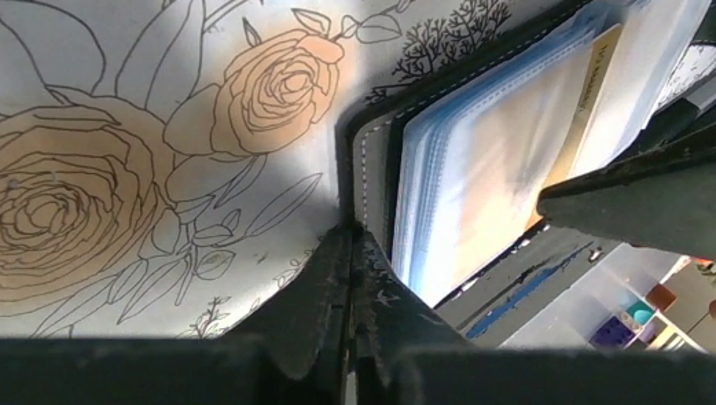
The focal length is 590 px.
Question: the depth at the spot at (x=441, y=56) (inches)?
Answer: That's 5.0 in.

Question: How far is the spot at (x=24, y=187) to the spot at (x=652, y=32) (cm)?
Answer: 16.9 cm

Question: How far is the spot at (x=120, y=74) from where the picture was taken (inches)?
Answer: I'd say 3.2 in.

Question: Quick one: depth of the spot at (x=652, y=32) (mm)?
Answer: Estimated at 173 mm.

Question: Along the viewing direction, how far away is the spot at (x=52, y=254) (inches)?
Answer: Looks like 3.7 in.

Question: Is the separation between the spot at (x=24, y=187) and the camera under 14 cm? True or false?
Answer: True.

